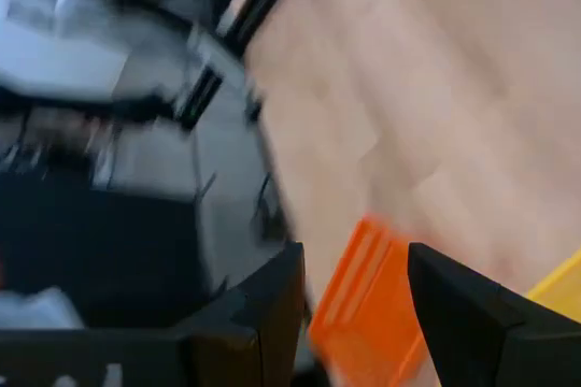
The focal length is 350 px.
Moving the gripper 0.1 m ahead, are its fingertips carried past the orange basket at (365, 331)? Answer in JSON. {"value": false}
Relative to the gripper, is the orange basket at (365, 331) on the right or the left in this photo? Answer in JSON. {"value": "right"}
